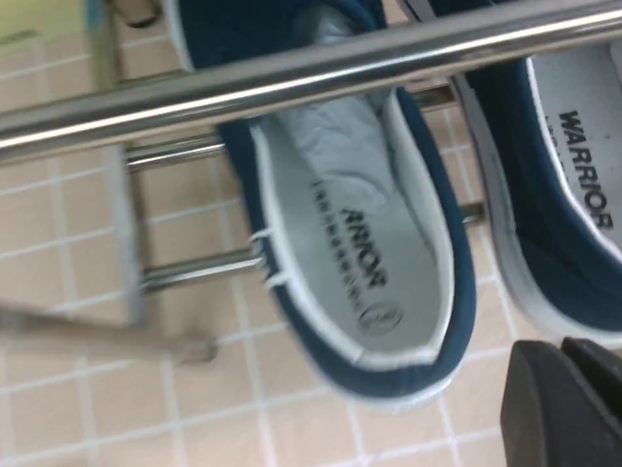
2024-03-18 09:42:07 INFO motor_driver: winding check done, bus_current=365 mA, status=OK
If you measured straight from point 80,222 to the rack bar located at 297,78 with a ruler, what would you get (meters)? Roughly is fine.
0.26 m

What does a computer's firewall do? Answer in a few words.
filters network traffic

What is the depth value of the rack bar located at 297,78 (meters)? Roughly is fine.
0.13 m

distance from camera to point 586,425 (meters)? Roughly is fine.
0.09 m

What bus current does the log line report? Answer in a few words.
365 mA

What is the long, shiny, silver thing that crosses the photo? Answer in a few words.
a metal rack bar

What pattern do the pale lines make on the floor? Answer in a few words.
a grid of tile lines

Camera distance of point 122,387 (meters)? Roughly is fine.
0.33 m

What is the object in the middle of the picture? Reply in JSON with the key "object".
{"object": "shoe"}

